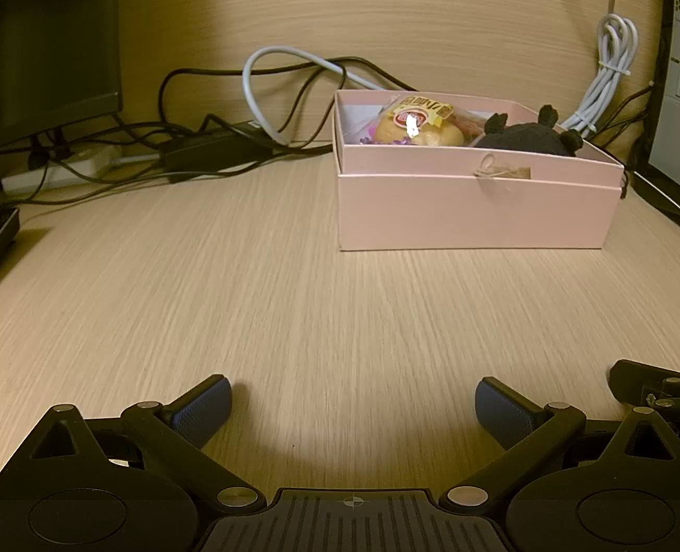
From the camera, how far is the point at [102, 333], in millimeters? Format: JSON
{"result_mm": 245}
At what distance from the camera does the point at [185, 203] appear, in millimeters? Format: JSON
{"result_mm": 383}
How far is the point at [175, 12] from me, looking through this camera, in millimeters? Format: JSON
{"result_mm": 377}
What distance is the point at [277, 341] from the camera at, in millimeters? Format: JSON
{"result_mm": 242}
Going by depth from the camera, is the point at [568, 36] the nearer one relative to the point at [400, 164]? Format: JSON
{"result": false}
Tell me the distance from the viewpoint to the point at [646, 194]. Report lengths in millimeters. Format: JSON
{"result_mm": 398}
